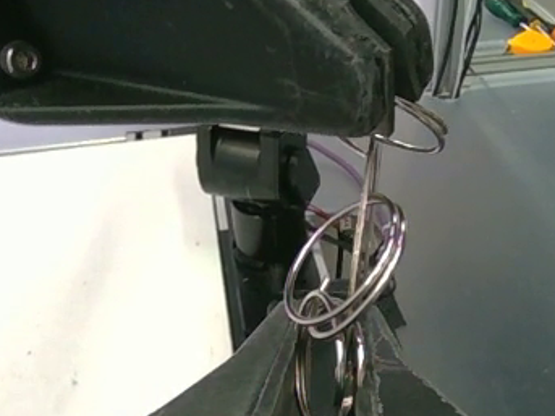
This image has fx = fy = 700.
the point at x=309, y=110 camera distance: 4.2 in
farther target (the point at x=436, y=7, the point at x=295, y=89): The point at x=436, y=7
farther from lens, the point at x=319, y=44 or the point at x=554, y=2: The point at x=554, y=2
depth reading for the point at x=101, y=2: 4.8 in
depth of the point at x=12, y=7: 5.2 in
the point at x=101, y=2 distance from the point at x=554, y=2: 53.2 in
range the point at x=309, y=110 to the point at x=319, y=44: 0.4 in
